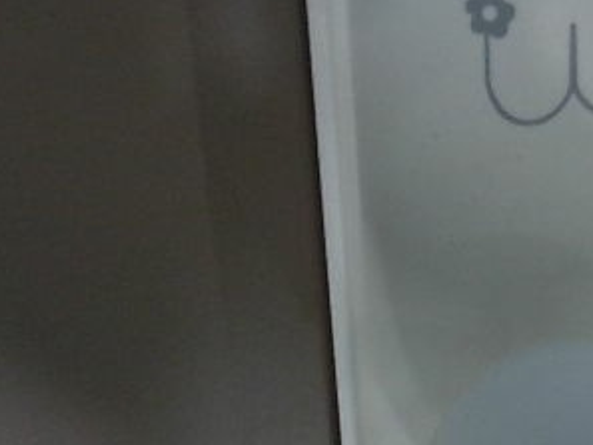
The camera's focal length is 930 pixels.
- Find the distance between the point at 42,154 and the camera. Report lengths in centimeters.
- Approx. 18.8 cm.
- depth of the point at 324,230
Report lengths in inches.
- Approx. 7.8 in.
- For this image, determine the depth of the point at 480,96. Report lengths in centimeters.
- Approx. 19.7 cm.
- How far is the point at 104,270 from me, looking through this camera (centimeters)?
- Approx. 19.4 cm.
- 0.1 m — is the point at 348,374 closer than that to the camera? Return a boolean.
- False
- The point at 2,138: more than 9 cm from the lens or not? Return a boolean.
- True
